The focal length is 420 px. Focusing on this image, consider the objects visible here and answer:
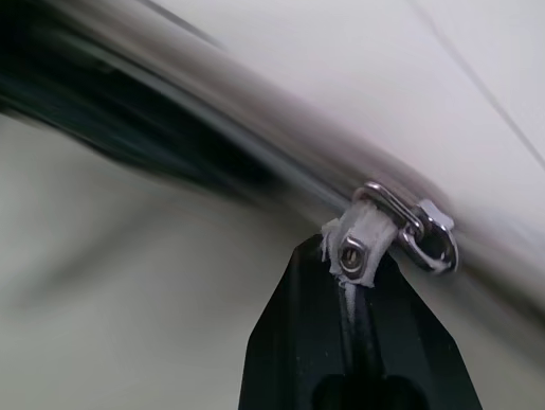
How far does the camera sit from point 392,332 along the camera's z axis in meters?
0.06

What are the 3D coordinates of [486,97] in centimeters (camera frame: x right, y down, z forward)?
(13.5, -6.8, 26.1)

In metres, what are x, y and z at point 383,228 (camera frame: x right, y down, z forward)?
(0.021, 0.004, 0.078)

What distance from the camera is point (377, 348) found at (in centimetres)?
6.1

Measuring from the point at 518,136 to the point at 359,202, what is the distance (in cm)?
21.9

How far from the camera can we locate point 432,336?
6.3cm

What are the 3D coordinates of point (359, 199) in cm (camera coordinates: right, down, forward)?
(1.7, -0.1, 8.1)

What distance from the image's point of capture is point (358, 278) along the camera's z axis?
0.07 meters

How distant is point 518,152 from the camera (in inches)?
9.52

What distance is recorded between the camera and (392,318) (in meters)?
0.07

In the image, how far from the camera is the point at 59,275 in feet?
0.43

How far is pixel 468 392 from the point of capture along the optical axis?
58 mm

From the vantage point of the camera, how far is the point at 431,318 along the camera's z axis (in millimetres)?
66
